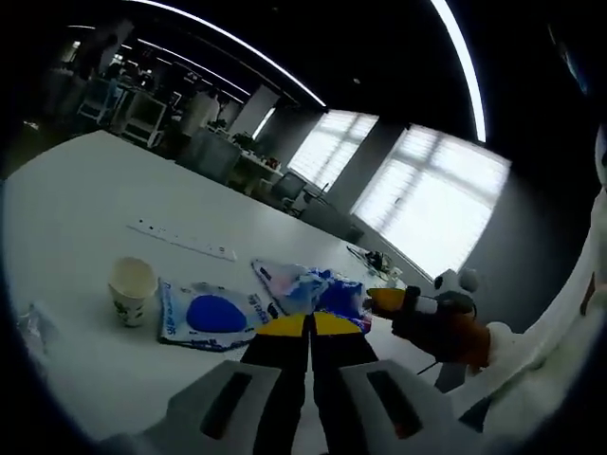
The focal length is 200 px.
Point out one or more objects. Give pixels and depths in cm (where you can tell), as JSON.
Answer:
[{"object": "blue-disc packet", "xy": [208, 316], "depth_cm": 27.1}, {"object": "paper cup", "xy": [132, 291]}, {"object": "white worktop", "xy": [84, 209]}]

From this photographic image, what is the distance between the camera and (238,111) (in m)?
4.948

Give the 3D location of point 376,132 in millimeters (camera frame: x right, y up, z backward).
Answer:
(1117, 1573, -3002)

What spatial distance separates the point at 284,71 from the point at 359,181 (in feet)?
9.017

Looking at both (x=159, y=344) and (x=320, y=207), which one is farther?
(x=320, y=207)

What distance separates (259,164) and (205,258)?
3.167 metres

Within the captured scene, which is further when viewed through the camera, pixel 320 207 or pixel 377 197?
pixel 377 197

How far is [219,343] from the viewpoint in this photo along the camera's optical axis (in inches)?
9.58

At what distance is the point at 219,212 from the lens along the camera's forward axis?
663 mm

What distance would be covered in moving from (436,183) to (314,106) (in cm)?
393.8

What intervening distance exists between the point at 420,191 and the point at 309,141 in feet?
9.480

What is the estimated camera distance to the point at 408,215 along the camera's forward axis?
231.6 cm

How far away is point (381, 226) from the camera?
252.9 centimetres

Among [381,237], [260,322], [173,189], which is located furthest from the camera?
[381,237]

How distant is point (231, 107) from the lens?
489.0 cm

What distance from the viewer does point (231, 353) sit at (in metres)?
0.249

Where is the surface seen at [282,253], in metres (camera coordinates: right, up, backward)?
(-0.099, -0.101, -0.704)

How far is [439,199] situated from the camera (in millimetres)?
2060
